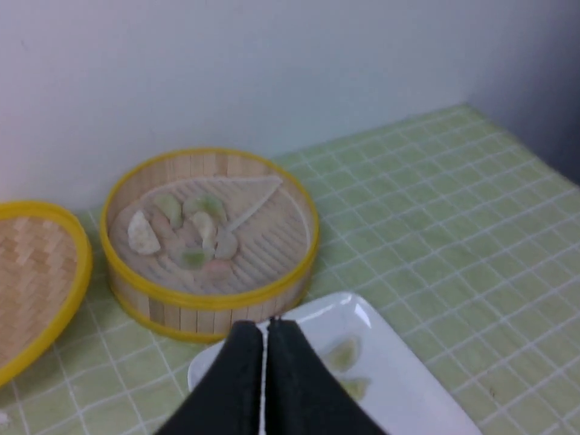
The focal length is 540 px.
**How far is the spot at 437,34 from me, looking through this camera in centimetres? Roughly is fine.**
88 centimetres

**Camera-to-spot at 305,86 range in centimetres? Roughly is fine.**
80 centimetres

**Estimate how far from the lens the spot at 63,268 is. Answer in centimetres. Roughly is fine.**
57 centimetres

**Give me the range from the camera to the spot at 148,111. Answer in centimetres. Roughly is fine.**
68 centimetres

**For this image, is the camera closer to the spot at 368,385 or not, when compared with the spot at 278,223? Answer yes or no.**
yes

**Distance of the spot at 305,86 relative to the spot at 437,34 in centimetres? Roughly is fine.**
24 centimetres

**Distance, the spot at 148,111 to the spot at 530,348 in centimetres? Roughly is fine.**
54 centimetres

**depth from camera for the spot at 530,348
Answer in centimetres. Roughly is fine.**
65 centimetres

